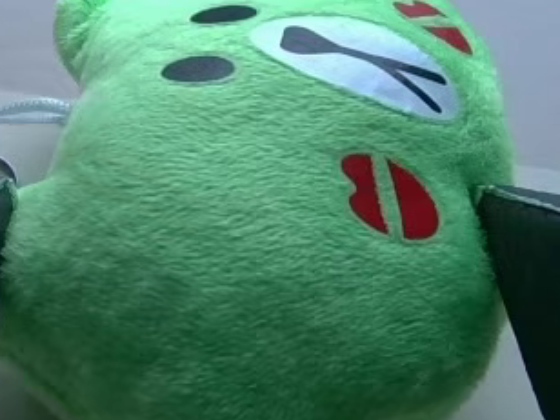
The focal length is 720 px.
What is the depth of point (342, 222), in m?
0.09
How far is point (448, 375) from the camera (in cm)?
8.8
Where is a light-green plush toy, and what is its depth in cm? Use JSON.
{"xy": [264, 213], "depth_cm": 8.5}
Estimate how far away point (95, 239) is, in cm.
9.2
